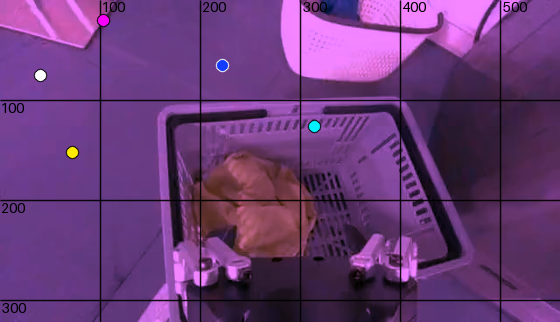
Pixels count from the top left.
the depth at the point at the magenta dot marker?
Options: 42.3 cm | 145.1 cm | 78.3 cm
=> 78.3 cm
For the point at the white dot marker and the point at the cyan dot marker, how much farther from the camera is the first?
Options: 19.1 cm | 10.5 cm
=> 10.5 cm
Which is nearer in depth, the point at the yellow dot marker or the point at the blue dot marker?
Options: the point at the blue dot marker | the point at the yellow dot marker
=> the point at the yellow dot marker
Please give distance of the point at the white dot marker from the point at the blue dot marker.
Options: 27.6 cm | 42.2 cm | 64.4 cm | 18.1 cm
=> 42.2 cm
